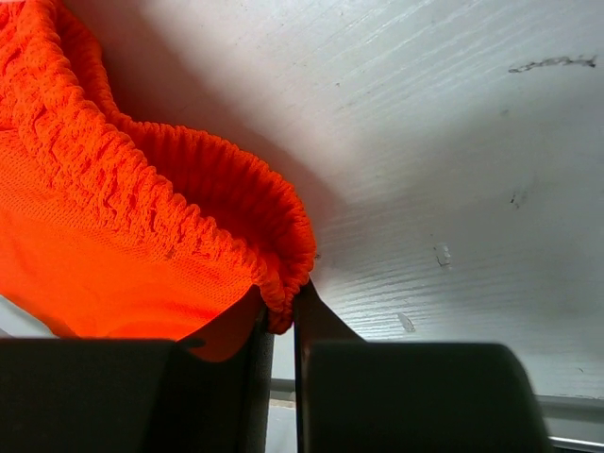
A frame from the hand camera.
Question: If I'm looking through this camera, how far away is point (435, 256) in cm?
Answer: 12.8

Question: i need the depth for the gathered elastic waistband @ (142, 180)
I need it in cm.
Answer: 10.4

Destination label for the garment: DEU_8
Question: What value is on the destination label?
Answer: DEU_8

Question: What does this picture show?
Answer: A dark two-fingered gripper pinches the gathered, ribbed edge of a bright orange-red piece of fabric above a scuffed pale surface.

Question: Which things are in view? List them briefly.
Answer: orange-red fabric, black gripper fingers, scuffed pale surface

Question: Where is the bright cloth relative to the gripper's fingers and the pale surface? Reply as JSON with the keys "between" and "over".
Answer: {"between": "gripper fingers", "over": "pale surface"}

